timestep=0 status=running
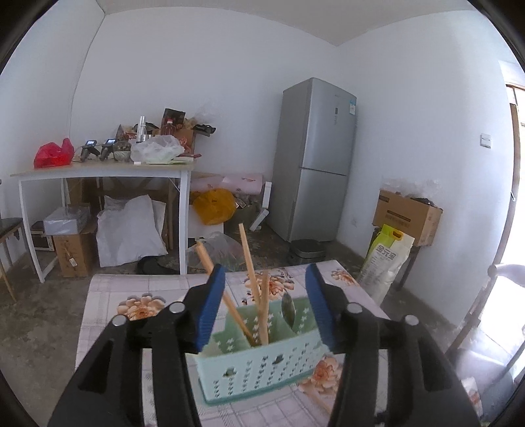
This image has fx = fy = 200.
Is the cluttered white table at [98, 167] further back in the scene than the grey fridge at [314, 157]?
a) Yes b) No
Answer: b)
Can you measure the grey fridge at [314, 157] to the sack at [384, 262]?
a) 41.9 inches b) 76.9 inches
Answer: a)
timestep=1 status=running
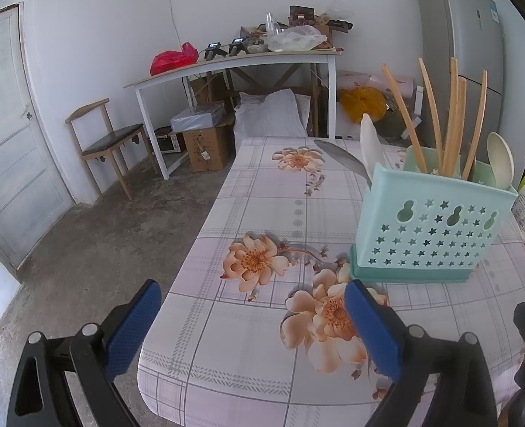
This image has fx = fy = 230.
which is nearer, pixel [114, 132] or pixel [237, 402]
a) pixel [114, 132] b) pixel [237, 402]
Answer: b)
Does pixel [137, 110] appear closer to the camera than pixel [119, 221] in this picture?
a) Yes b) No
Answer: b)
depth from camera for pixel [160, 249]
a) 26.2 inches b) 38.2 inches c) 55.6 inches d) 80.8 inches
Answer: b)
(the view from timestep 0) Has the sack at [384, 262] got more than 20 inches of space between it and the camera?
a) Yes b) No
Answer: a)
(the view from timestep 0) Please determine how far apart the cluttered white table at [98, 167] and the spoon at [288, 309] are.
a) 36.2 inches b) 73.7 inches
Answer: a)
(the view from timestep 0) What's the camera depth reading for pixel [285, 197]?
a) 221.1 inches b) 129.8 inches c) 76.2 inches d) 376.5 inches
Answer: c)
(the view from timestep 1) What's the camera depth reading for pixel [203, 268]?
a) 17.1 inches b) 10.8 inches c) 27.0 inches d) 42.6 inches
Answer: b)
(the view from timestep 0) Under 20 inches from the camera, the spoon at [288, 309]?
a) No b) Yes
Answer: b)
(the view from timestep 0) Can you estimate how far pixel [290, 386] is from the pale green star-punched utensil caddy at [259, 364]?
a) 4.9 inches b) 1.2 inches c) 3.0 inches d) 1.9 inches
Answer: a)
